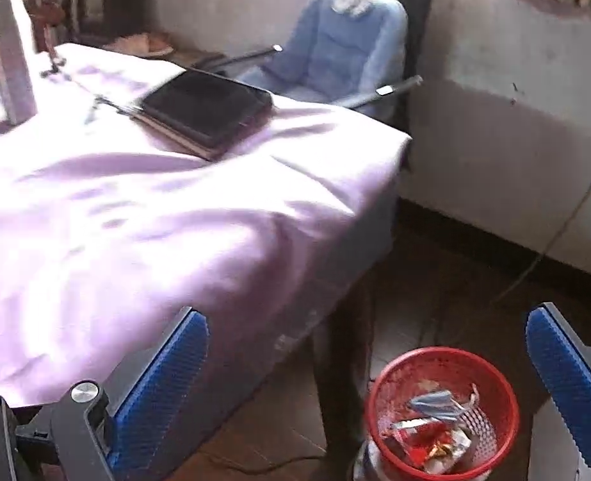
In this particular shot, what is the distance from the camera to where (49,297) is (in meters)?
0.21

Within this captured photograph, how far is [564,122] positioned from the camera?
78.9 cm

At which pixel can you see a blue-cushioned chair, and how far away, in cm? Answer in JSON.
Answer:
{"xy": [348, 43], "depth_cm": 89.3}

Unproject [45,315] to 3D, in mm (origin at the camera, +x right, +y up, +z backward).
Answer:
(-149, -47, -195)

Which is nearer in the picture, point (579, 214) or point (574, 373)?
point (574, 373)

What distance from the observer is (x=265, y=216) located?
0.24 metres

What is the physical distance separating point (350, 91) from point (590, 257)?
845 mm

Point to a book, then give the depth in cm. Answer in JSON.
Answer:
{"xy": [205, 102], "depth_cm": 36.1}

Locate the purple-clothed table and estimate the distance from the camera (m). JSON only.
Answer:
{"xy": [110, 210], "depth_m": 0.274}

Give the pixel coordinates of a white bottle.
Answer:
(11, 58)

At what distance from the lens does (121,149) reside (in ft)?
1.13

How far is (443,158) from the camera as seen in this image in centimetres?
106.9

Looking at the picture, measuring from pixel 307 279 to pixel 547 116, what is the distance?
2.963ft

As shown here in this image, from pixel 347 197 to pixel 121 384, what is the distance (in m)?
0.21

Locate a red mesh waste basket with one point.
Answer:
(502, 403)

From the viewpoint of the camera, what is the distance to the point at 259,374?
25.6cm

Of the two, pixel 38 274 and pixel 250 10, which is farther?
pixel 250 10

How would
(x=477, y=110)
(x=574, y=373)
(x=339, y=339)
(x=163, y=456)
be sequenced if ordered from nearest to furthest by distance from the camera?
(x=574, y=373), (x=163, y=456), (x=339, y=339), (x=477, y=110)

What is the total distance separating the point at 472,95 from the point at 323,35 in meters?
0.44

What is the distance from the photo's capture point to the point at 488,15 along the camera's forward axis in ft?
2.53

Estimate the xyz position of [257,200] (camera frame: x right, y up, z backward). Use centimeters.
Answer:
(-2.5, 2.6, -25.5)

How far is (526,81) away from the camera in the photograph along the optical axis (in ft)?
2.64
